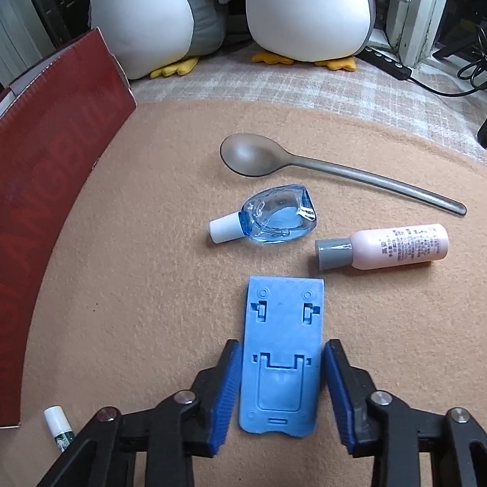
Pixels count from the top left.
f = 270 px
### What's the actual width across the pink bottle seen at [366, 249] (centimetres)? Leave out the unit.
1.9

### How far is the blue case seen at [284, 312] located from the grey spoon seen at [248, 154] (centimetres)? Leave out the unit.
9.8

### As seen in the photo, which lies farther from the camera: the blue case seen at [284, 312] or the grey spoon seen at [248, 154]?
grey spoon

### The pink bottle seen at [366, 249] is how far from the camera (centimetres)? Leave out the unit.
12.3

